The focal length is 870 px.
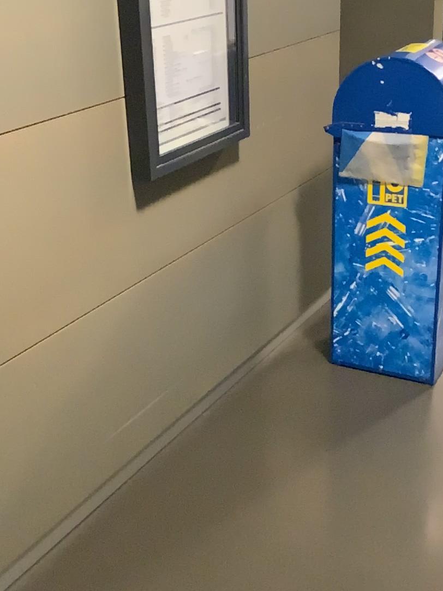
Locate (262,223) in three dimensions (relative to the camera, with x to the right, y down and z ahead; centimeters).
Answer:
(14, -25, 295)

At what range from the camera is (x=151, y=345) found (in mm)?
2511

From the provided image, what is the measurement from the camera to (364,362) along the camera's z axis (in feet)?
9.90

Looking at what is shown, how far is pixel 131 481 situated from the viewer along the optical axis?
2.50 m

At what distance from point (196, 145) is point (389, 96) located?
0.63m

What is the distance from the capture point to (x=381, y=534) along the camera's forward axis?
226 cm

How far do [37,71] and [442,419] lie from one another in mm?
1652

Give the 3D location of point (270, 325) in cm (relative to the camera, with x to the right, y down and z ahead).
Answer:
(18, 11, 315)

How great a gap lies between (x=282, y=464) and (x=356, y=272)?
2.35 feet

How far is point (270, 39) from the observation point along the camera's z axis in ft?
9.07

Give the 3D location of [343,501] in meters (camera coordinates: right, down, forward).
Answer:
(0.33, 0.56, 2.39)

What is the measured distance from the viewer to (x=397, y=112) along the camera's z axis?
104 inches

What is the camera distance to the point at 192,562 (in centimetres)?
219

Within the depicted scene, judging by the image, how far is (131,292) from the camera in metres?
2.37

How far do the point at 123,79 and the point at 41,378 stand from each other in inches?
30.1

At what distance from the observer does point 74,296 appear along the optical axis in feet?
7.08
